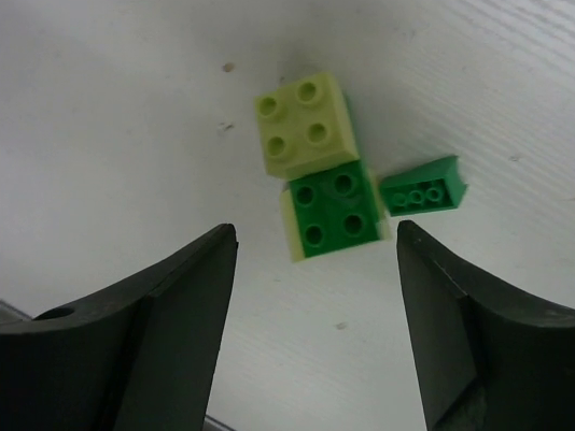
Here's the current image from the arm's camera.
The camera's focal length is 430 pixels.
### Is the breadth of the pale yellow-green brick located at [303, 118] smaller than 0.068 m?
Yes

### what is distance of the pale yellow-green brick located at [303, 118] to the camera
0.154 m

